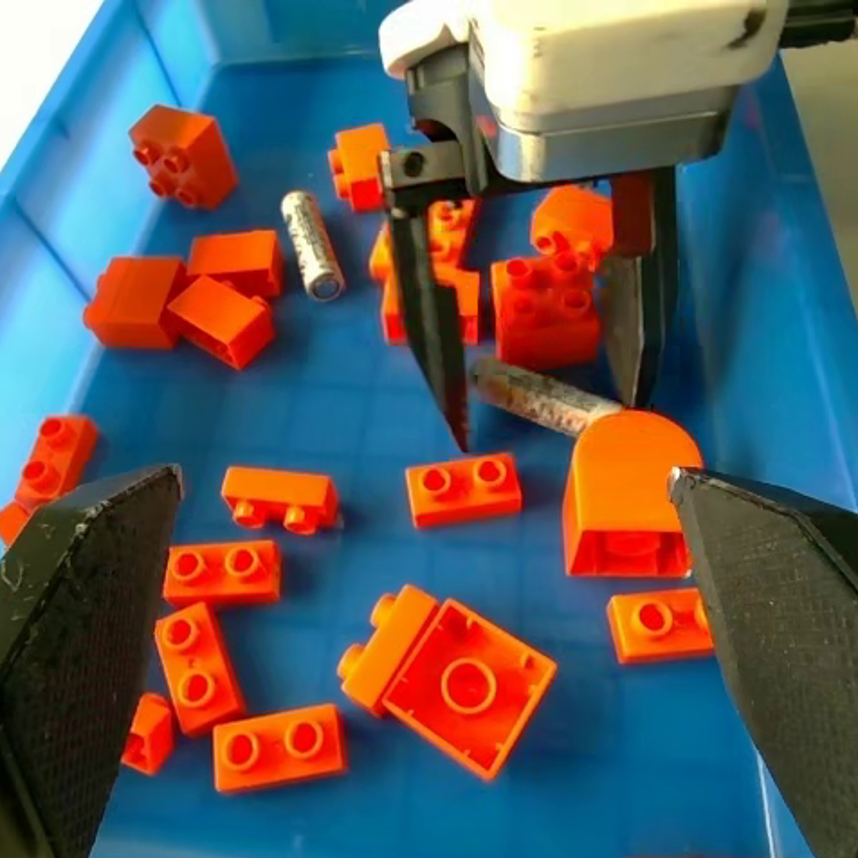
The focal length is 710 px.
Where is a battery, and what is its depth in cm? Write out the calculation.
Pixel: (543, 399)
Opposite edges: (535, 422), (552, 378)
Apparent size = √((552 - 535)² + (422 - 378)²) = 47 px
Physical size ≈ 1.4 cm
Distance = focal length × physical size / apparent size = 710 × 1.4 / 47 = 21.1 cm
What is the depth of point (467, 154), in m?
0.162
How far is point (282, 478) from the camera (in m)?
0.195
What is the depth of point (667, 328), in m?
0.191
